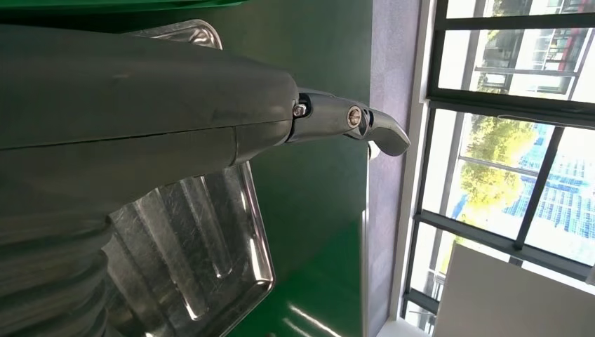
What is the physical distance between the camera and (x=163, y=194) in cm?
28.3

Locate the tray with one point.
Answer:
[189,252]

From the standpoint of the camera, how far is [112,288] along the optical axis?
0.266 m

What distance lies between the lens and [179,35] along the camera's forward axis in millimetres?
242
